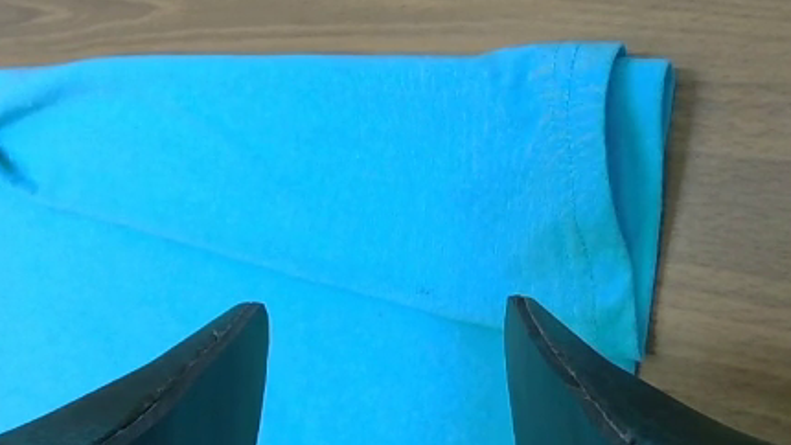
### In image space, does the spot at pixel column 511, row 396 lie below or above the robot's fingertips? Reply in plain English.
In the photo, the spot at pixel column 511, row 396 is below the robot's fingertips.

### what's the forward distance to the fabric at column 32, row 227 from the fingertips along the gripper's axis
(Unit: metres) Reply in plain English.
The along-axis distance from the fingertips to the fabric at column 32, row 227 works out to 0.172 metres.

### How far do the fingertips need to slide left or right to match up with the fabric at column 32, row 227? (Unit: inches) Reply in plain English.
Lining my fingers up with the fabric at column 32, row 227 takes a sideways move of 7.9 inches to the left.

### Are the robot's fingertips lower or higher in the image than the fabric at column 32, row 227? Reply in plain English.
In the image, the robot's fingertips appear lower than the fabric at column 32, row 227.

